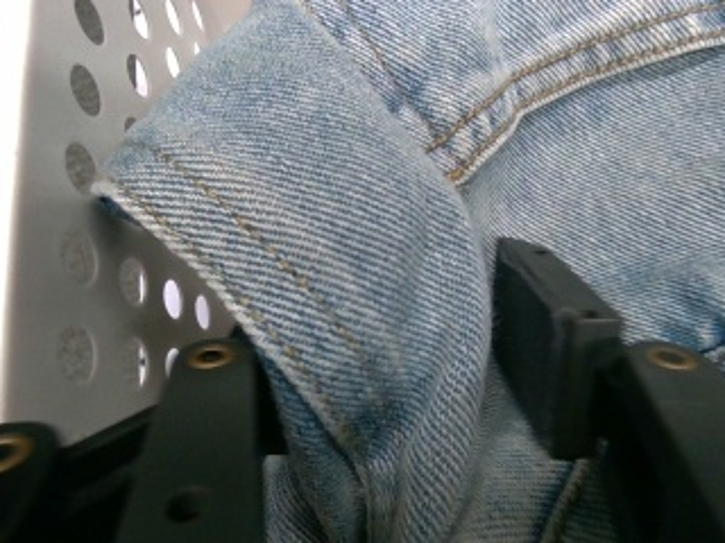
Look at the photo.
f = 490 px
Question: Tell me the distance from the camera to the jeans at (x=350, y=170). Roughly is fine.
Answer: about 0.07 m

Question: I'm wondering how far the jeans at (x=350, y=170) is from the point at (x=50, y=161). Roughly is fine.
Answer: about 0.05 m

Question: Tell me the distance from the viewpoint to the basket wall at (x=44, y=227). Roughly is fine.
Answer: about 0.07 m

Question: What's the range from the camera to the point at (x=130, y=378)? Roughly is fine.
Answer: about 0.09 m

